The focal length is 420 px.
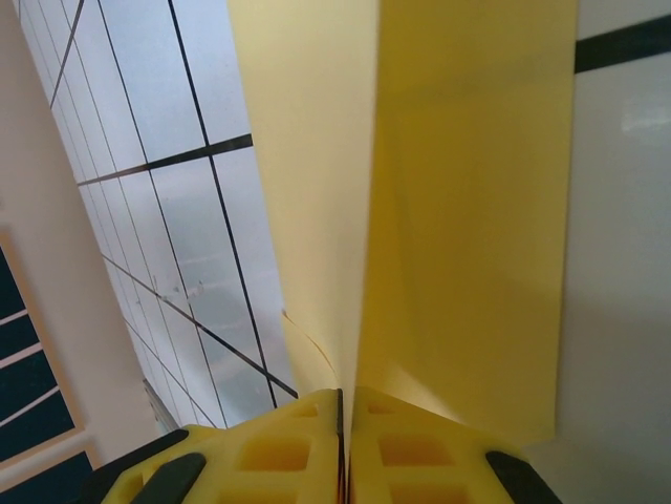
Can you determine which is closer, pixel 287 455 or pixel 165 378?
pixel 287 455

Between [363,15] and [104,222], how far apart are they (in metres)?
0.474

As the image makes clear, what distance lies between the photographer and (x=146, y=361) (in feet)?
1.843

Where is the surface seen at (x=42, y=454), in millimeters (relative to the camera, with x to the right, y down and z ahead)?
(-436, 294, 611)

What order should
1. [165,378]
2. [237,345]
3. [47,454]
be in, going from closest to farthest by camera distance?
[237,345] → [165,378] → [47,454]

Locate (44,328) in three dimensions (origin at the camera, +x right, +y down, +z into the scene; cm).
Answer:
(-42.0, 10.3, 59.3)

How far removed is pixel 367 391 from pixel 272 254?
7.2 cm

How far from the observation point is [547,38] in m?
0.055

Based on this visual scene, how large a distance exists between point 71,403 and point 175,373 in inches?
14.06

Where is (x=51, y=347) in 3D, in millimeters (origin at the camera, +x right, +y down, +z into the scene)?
(-415, 132, 601)

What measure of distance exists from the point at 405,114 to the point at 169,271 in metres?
0.243

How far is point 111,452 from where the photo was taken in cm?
66.8

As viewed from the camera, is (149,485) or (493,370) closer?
(149,485)

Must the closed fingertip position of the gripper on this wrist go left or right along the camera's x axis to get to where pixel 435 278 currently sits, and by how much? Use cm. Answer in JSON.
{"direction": "right", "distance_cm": 1.8}

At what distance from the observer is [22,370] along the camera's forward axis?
0.584 m

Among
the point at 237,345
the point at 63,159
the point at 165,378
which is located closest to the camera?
the point at 237,345

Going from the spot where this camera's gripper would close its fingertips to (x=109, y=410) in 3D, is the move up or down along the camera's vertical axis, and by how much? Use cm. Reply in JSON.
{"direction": "down", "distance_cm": 21.1}

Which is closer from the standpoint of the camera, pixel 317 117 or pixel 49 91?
pixel 317 117

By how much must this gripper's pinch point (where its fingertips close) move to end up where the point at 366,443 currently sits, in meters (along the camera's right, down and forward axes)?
(0.003, -0.005, -0.028)

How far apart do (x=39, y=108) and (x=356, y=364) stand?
2.105ft

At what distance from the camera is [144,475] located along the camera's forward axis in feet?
0.478

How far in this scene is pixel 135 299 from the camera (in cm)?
45.3

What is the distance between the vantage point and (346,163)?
0.094 m

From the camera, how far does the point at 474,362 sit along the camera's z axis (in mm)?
83

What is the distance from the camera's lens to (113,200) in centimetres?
37.2

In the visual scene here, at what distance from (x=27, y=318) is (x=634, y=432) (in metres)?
0.710

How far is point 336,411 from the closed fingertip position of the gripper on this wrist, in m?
0.017
